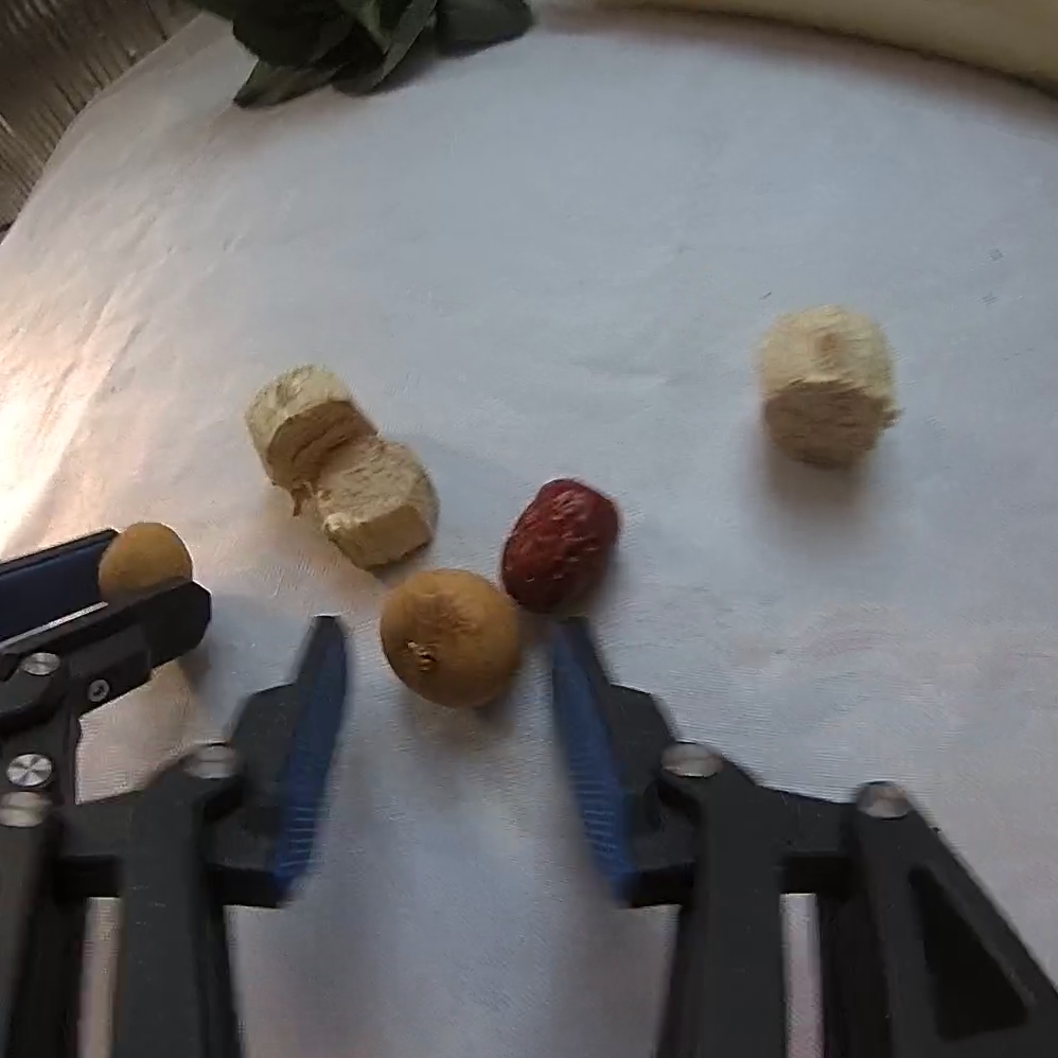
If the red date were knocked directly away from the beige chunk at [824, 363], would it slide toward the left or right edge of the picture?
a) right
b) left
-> b)
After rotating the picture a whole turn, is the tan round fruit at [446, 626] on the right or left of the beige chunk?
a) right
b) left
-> b)
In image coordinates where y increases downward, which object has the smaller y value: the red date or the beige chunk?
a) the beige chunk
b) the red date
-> a)
